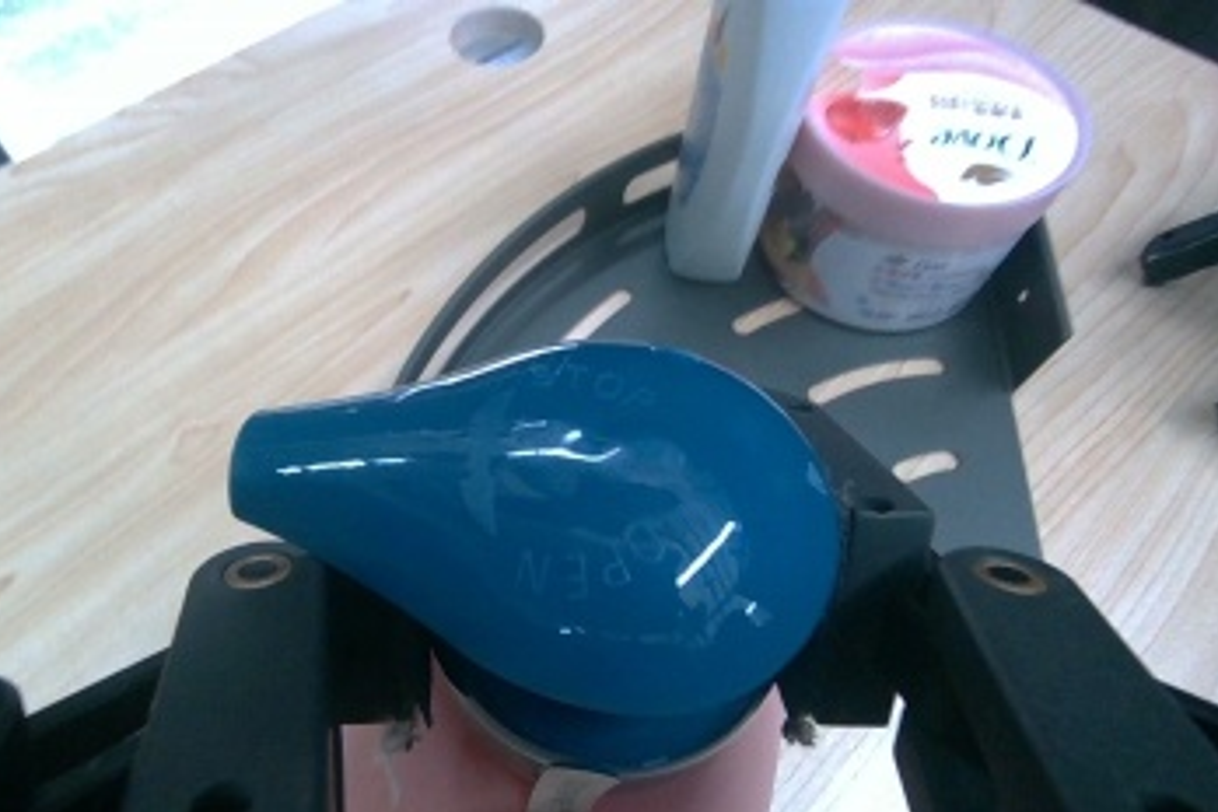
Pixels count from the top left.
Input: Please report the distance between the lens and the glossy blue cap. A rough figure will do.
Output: 3 inches.
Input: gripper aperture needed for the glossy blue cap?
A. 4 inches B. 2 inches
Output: B
